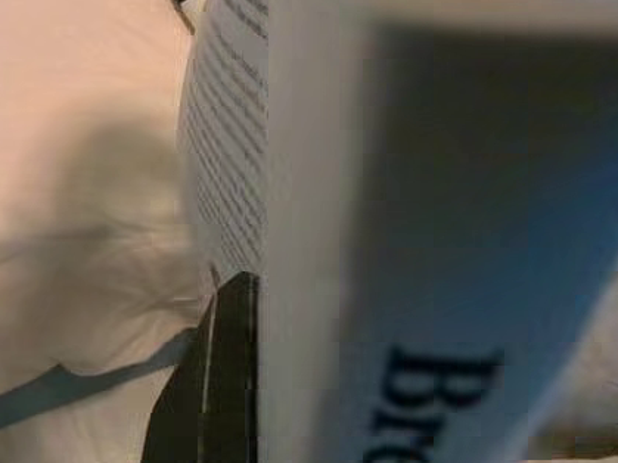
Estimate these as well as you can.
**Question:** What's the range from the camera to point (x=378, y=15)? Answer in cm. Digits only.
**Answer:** 4.0

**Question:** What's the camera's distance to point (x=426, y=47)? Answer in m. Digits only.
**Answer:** 0.039

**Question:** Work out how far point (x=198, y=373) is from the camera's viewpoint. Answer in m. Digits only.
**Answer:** 0.073

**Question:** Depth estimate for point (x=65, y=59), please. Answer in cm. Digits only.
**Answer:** 50.3

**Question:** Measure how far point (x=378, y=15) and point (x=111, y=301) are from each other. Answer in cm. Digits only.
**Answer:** 47.1

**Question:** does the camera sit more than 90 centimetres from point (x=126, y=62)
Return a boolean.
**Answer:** False

